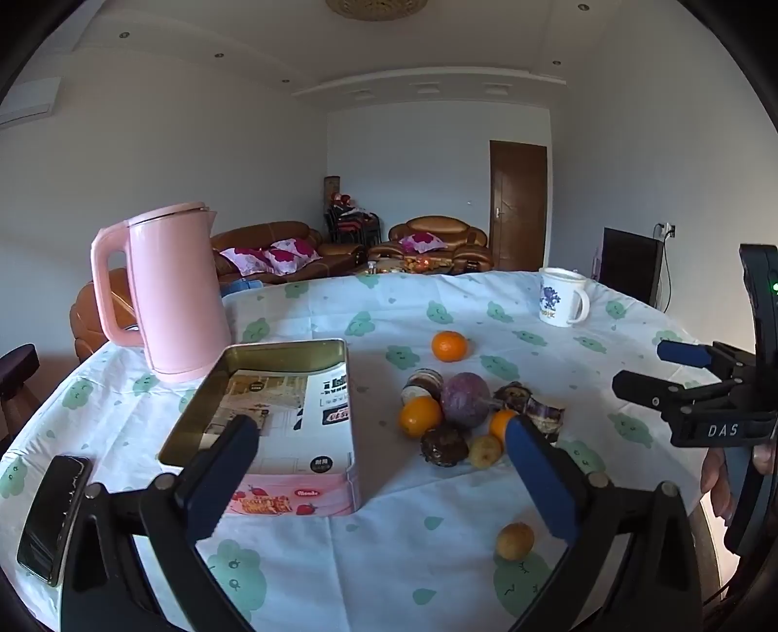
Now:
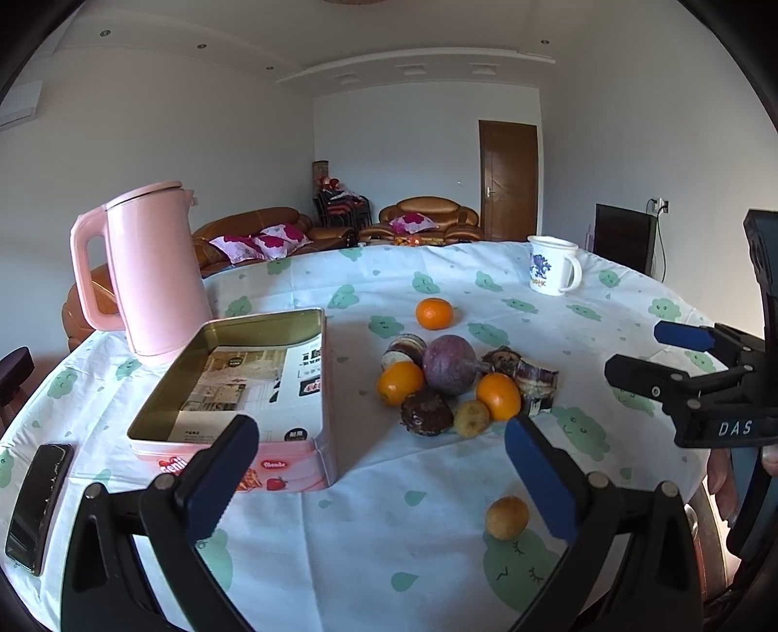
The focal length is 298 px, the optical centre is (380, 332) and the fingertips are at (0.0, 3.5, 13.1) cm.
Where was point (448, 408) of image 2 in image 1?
[464, 442]
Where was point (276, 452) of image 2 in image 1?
[310, 483]
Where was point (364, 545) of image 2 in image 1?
[388, 565]
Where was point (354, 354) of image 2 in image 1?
[373, 384]
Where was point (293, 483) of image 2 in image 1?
[322, 509]
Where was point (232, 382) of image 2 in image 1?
[254, 407]
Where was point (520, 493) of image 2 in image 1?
[528, 519]
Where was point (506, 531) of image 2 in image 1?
[514, 553]
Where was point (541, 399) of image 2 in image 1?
[548, 433]
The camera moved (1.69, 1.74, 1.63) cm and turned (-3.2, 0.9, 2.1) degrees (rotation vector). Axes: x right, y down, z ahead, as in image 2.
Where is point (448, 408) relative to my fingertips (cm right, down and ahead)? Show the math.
Match in image 1: (464, 442)
Lens distortion: too large to triangulate
Depth by eye ≈ 21.6 cm
Right of the camera ≈ 5.1 cm
Down from the camera ≈ 5.7 cm
From the fingertips = (right, down, depth) − fingertips = (5.1, 5.7, 21.6) − (0.0, 3.5, 13.1) = (5.1, 2.2, 8.5) cm
Would closing now pinch that exact spot? no
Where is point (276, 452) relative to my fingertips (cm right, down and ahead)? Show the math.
Match in image 1: (310, 483)
Lens distortion: too large to triangulate
Depth by eye ≈ 15.3 cm
Right of the camera ≈ -6.0 cm
Down from the camera ≈ 6.8 cm
From the fingertips = (right, down, depth) − fingertips = (-6.0, 6.8, 15.3) − (0.0, 3.5, 13.1) = (-6.0, 3.3, 2.2) cm
Would closing now pinch that exact spot? no
